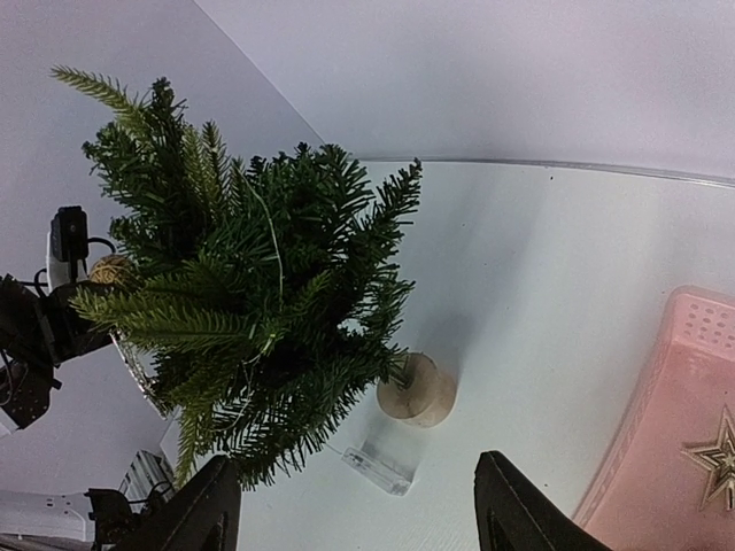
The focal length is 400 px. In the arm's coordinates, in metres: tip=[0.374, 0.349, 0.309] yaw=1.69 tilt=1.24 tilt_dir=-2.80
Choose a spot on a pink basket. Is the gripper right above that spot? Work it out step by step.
Pink basket: pixel (644, 502)
Spot straight below the gripper: (541, 514)
Offset right in the image ≈ 0.096 m
Offset up in the image ≈ -0.016 m (measured parallel to the ground, though from here the point appears above the landing spot)
Image right, in the arm's axes = (cos(yaw), sin(yaw)) = (cos(1.69), sin(1.69)) = (-0.119, 0.993)
Image up, in the arm's axes = (-sin(yaw), cos(yaw)) = (-0.993, -0.119)
Move = offset right × image right + offset up × image up = 0.096 × (-0.119, 0.993) + (-0.016) × (-0.993, -0.119) = (0.004, 0.097) m
New position = tip + move = (0.374, 0.349) + (0.004, 0.097) = (0.378, 0.446) m
Length of the move = √(0.004² + 0.097²) = 0.097 m
Lined up (within 0.02 m)? 0.097 ≥ 0.02, so no
